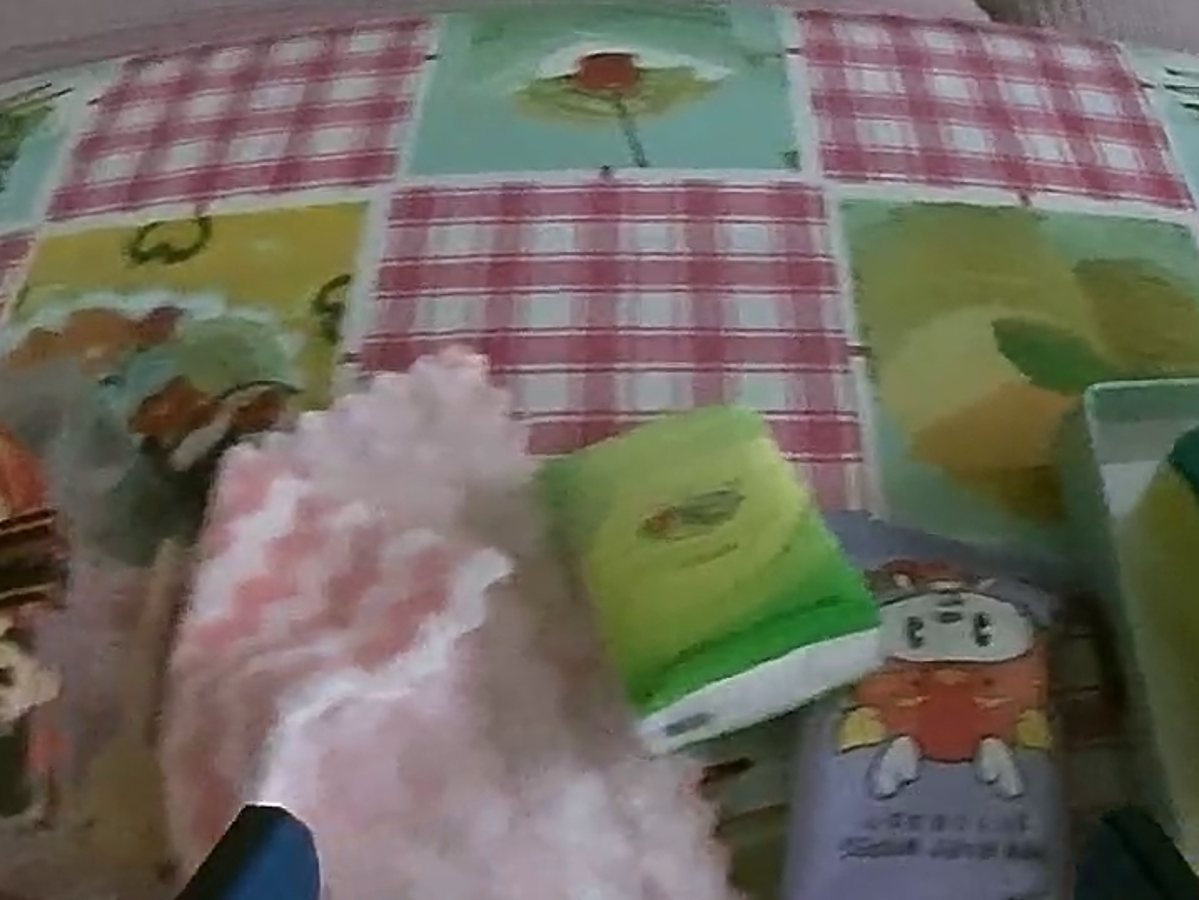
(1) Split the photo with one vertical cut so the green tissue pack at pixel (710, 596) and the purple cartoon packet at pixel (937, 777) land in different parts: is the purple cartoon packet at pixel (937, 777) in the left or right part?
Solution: Right
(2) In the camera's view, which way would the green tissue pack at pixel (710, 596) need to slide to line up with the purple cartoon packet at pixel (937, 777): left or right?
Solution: Right
